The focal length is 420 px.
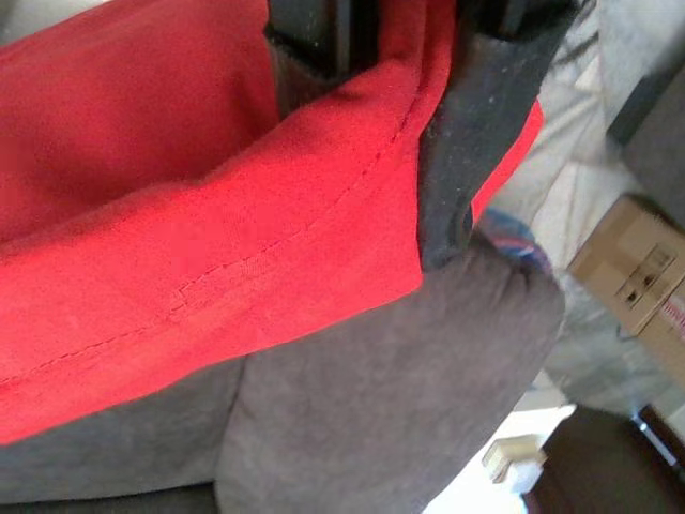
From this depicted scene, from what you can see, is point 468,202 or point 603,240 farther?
point 603,240

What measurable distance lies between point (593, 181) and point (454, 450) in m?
0.82

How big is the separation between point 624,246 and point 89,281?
1159mm

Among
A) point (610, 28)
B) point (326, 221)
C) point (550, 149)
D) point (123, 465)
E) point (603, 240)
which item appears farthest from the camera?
point (603, 240)

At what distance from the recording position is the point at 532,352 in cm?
36.2

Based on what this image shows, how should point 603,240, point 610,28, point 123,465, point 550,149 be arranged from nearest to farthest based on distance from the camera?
1. point 123,465
2. point 610,28
3. point 550,149
4. point 603,240

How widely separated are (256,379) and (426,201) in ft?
1.33

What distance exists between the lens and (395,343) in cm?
33.7

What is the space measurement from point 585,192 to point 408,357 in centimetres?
86.7

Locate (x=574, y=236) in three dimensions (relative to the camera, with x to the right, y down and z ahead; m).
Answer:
(0.585, -0.065, 1.074)

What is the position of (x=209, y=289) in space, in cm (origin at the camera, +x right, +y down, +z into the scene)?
(-2.0, 0.4, 6.1)

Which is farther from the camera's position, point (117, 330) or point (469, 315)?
point (469, 315)

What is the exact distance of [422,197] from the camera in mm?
65

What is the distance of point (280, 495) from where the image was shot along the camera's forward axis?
0.50 metres

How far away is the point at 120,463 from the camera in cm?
54.1

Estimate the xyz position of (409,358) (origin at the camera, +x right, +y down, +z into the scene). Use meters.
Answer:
(0.051, 0.078, 0.341)

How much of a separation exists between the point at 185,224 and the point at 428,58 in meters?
0.04

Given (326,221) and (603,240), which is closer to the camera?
(326,221)

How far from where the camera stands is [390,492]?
454 millimetres

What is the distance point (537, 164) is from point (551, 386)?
492mm

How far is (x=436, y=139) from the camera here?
5.7 cm

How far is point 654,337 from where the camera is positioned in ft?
3.00

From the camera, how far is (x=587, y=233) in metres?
1.08
